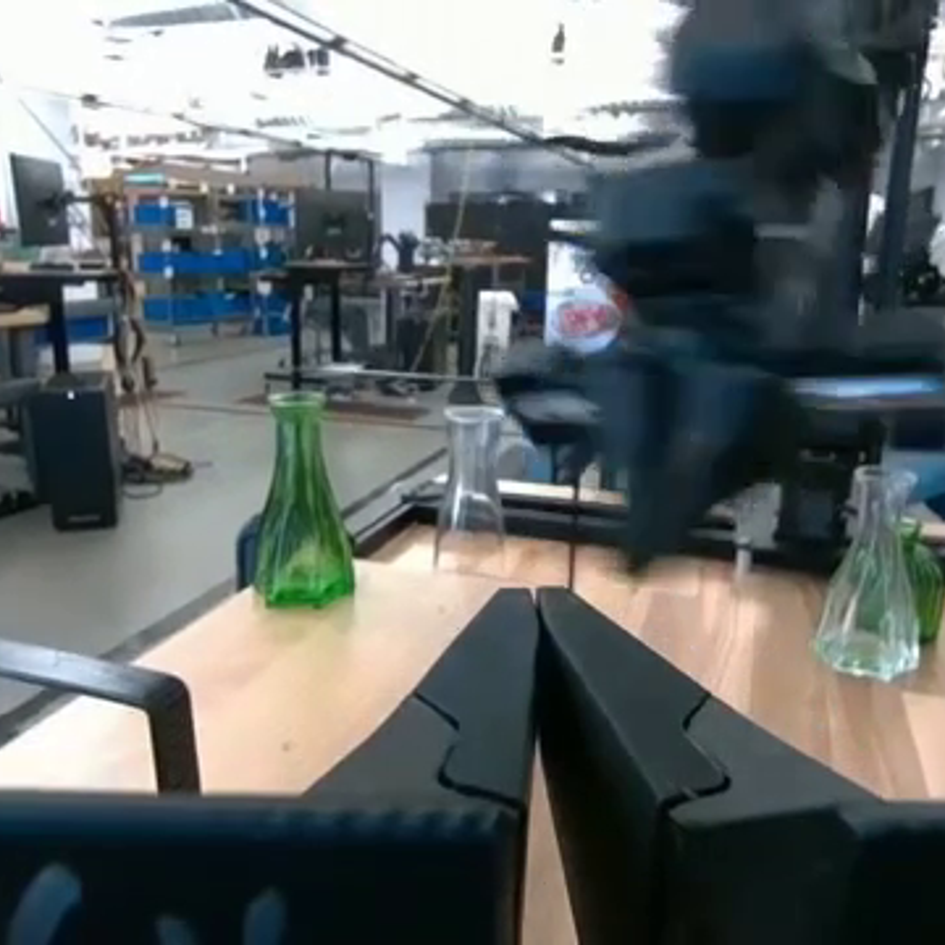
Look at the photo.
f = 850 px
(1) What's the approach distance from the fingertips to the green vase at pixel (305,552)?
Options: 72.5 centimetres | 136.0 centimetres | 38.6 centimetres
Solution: 38.6 centimetres
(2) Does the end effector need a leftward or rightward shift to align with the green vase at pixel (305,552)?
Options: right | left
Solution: left
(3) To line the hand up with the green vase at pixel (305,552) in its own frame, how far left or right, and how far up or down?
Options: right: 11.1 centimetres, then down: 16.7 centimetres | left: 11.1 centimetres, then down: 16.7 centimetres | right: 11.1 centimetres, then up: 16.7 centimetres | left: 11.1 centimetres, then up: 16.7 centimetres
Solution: left: 11.1 centimetres, then down: 16.7 centimetres
